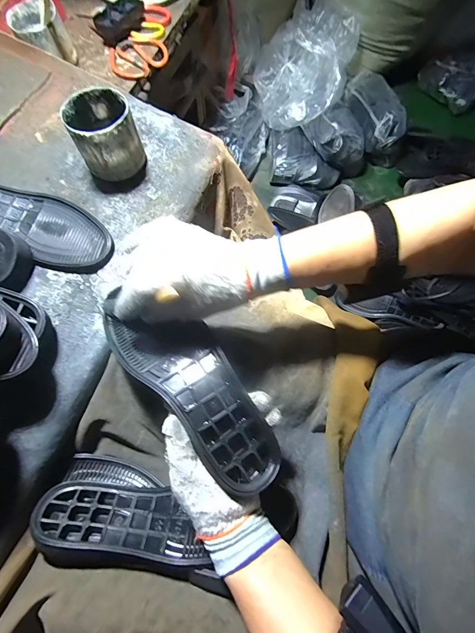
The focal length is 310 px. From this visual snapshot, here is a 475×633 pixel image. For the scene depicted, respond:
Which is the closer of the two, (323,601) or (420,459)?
(420,459)

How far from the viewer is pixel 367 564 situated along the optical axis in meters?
0.315

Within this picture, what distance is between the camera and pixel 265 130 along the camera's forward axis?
1.136m

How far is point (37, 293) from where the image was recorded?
0.430 m

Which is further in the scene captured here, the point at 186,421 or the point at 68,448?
the point at 68,448

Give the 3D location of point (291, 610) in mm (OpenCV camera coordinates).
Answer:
(47, 256, 272)

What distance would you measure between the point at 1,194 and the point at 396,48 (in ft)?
4.450

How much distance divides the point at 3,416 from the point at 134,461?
16.8 centimetres

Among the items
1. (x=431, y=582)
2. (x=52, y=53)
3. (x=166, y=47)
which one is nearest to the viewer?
(x=431, y=582)

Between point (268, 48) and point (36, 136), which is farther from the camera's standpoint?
point (268, 48)

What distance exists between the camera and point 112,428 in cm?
40.7

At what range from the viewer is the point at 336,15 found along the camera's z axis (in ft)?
3.296

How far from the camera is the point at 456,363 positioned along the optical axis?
1.175 ft

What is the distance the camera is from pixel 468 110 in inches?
48.68

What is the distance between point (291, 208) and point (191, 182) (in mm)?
641

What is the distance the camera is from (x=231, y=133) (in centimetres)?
107.6

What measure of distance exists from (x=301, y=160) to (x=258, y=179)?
183 millimetres

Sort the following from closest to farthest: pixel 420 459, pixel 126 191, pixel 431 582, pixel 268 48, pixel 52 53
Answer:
pixel 431 582 < pixel 420 459 < pixel 126 191 < pixel 52 53 < pixel 268 48

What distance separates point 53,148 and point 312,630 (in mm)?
695

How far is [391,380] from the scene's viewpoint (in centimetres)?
37.4

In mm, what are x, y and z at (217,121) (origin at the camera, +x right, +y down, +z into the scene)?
(-74, -710, 1140)

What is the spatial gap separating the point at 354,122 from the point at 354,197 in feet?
1.122

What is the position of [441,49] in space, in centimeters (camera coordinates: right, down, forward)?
(75.3, -98.8, 115.6)
